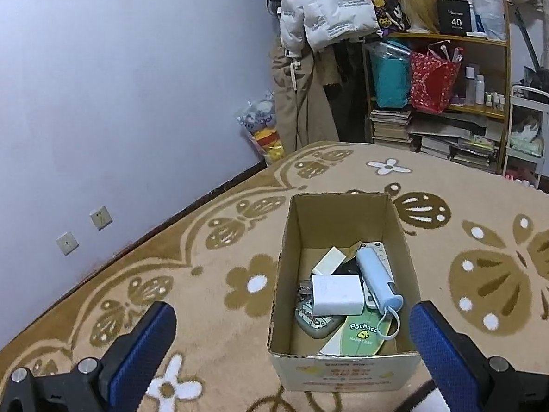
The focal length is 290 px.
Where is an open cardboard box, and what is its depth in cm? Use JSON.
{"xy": [343, 371], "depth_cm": 23.1}
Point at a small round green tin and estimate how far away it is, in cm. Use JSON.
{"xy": [315, 322], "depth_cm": 33.2}
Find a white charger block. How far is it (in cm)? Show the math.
Pixel: (337, 294)
Opposite edges: (312, 296), (364, 295)
Span in the image = sqrt((364 - 312)**2 + (296 - 295)**2) = 52 px
Physical span ~ 6.2 cm
Distance = focal length * physical span / span in the image = 290 * 6.2 / 52 = 34.6 cm
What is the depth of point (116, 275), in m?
0.491
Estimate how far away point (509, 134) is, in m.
0.903
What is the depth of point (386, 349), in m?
0.308
